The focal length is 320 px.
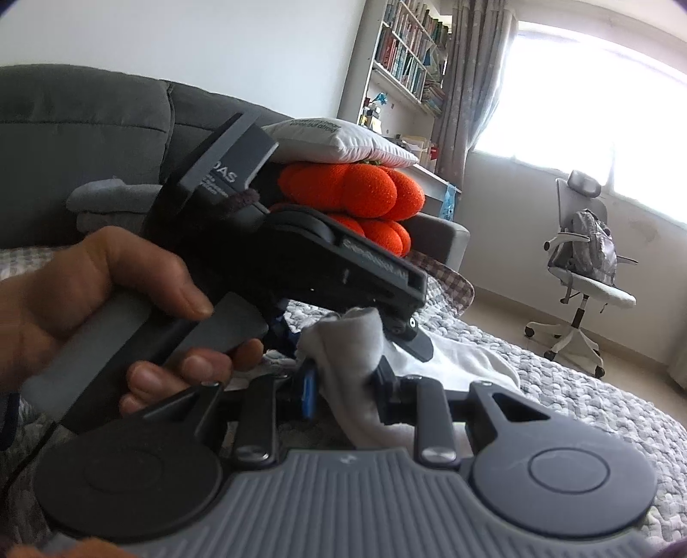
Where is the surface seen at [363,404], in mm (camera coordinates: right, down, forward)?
(7, 44, 111)

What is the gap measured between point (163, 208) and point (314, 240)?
6.7 centimetres

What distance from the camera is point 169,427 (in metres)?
0.059

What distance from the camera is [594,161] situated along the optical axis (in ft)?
5.354

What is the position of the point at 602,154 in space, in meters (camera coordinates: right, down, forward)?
(1.836, -0.931, 1.579)

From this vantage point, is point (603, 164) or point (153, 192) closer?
point (153, 192)

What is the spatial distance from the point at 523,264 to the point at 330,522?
236.3cm

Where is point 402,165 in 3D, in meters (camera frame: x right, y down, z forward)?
(0.164, -0.342, 0.860)

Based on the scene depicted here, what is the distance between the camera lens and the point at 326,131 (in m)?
0.622

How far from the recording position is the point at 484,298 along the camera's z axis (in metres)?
2.155

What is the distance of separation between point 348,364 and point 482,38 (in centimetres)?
262.3

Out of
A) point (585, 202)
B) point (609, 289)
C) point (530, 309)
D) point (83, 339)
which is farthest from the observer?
point (530, 309)

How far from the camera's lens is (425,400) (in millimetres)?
79

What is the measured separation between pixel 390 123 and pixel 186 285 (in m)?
2.143

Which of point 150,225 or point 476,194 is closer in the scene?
point 150,225

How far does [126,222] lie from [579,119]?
262.4cm

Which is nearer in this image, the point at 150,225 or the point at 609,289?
the point at 150,225

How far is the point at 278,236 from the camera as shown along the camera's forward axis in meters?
0.132

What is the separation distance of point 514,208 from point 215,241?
2.318 m

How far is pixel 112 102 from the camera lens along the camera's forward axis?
495mm

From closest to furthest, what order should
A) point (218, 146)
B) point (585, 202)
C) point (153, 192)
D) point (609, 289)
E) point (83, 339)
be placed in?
point (83, 339), point (218, 146), point (153, 192), point (609, 289), point (585, 202)

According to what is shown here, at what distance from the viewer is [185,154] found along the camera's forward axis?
68.9 centimetres

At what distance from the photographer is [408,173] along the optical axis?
142.7cm
